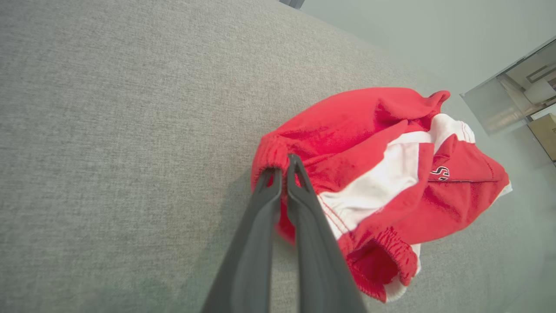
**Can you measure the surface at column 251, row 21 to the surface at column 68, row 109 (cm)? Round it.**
19 cm

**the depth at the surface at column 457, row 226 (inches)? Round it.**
6 in

